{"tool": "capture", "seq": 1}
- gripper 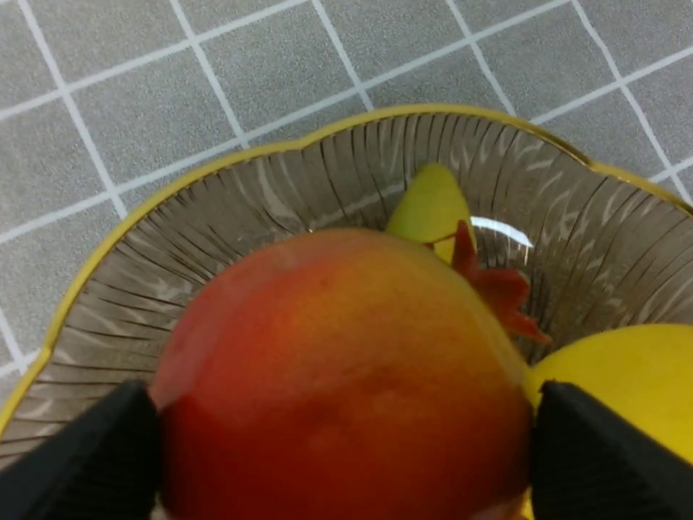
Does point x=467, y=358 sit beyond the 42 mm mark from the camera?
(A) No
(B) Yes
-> B
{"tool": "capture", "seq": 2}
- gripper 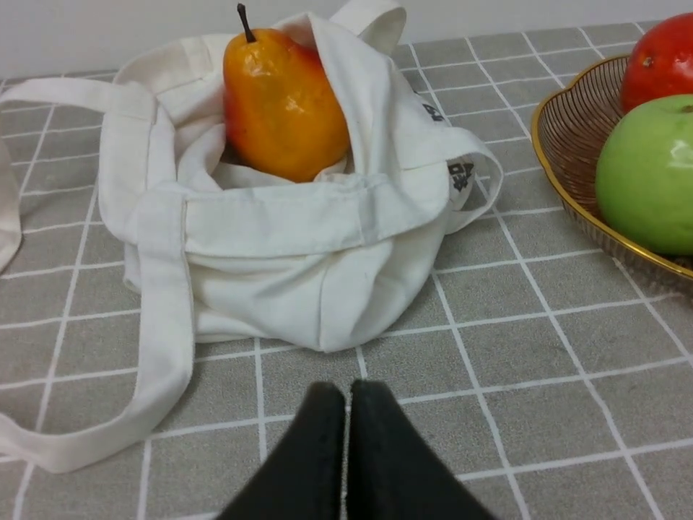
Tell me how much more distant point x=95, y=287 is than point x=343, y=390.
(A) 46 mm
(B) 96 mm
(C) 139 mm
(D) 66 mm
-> D
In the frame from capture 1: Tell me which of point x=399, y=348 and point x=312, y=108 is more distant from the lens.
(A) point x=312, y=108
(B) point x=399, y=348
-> A
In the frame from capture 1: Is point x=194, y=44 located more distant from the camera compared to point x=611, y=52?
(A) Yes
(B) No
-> B
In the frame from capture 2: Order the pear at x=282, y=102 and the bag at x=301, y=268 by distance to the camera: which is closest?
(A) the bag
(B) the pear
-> A
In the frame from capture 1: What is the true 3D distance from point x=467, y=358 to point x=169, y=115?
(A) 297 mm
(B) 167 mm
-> B
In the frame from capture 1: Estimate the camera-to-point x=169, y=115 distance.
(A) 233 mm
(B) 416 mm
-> A
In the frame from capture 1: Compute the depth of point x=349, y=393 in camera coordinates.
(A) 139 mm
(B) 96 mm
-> B
